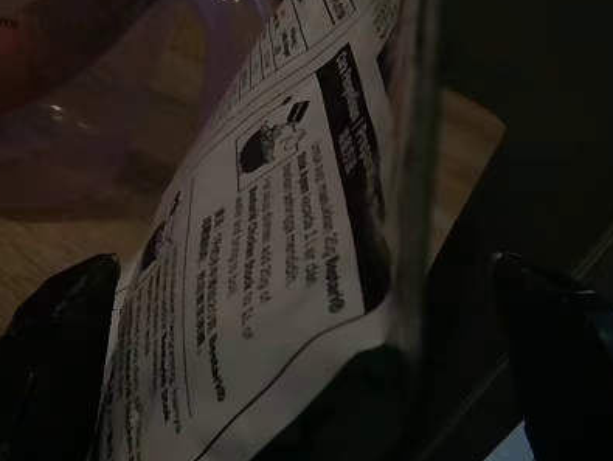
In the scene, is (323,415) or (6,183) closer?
(323,415)

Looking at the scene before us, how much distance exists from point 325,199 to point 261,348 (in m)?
0.021

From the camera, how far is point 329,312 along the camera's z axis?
2.62 inches

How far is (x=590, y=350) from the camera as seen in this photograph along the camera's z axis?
3.10 inches

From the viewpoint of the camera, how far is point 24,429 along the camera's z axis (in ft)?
0.216

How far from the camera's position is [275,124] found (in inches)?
4.06

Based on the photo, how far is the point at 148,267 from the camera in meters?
0.107

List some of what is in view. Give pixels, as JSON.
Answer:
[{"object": "clear purple measuring jug", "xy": [28, 28]}]

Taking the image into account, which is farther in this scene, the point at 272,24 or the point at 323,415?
the point at 272,24

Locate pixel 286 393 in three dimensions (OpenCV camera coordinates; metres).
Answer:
(-0.002, 0.017, 0.066)

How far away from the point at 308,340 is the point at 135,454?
0.028 m

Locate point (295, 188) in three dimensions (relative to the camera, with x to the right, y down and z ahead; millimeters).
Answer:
(-1, -6, 87)

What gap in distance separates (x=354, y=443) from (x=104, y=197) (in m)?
0.196

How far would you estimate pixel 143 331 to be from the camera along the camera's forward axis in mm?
95

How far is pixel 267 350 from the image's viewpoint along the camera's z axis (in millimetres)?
70

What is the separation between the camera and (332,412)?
64 millimetres

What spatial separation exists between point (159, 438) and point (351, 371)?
0.028 meters

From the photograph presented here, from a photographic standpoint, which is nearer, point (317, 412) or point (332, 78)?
point (317, 412)
